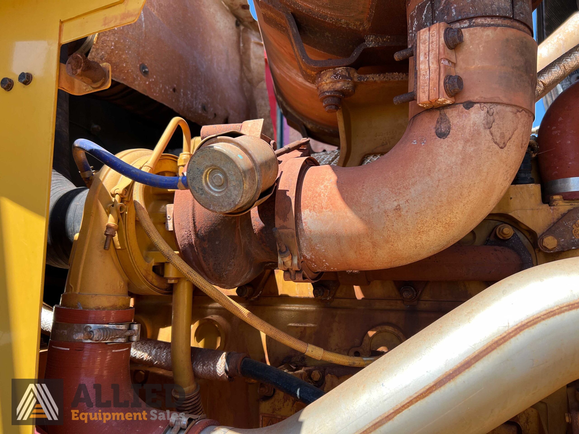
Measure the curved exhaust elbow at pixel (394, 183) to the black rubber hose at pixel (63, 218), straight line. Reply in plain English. Roughly 44 cm.
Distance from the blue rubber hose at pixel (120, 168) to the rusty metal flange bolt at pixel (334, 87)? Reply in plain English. 31 cm or so.
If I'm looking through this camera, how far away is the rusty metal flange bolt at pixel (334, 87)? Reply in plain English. Maybe 86 cm.
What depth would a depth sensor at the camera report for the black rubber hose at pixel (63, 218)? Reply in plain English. Depth: 83 cm.
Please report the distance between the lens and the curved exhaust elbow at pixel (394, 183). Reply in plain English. It's 68 cm away.
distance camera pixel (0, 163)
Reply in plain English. Depth: 67 cm.
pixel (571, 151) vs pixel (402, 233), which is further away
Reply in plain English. Pixel (571, 151), I'd say.
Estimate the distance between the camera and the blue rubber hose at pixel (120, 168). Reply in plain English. Maybe 73 cm.
